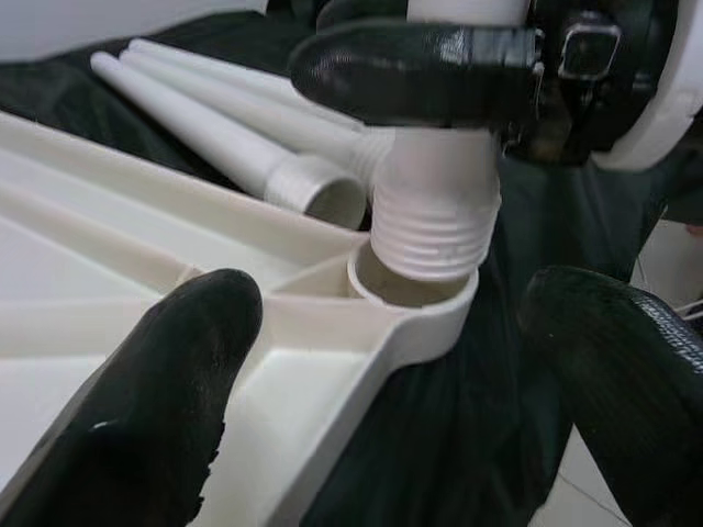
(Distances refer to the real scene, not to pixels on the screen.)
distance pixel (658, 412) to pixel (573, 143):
0.08 metres.
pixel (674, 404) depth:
0.06 metres.
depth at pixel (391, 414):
0.19 metres.
